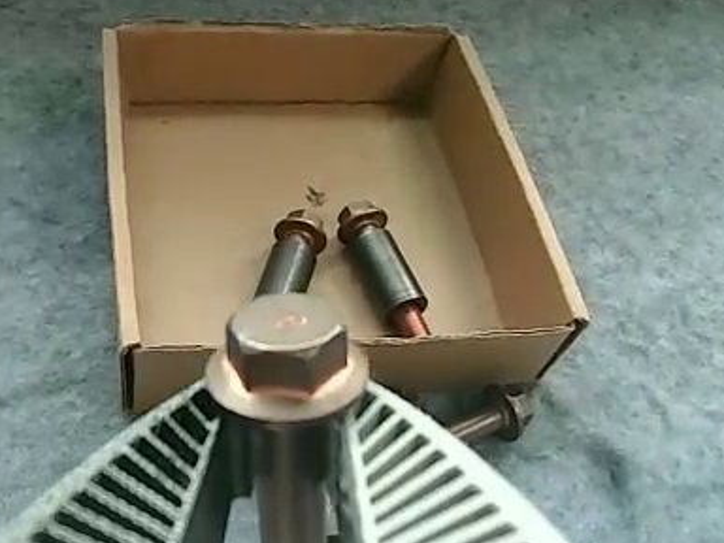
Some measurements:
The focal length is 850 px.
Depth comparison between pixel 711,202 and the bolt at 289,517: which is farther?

pixel 711,202

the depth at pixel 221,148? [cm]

~35.8 cm

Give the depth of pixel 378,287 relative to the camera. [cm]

~31.5 cm

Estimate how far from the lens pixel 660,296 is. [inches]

~14.0 in

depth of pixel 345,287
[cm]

~32.4 cm

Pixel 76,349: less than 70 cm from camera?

yes

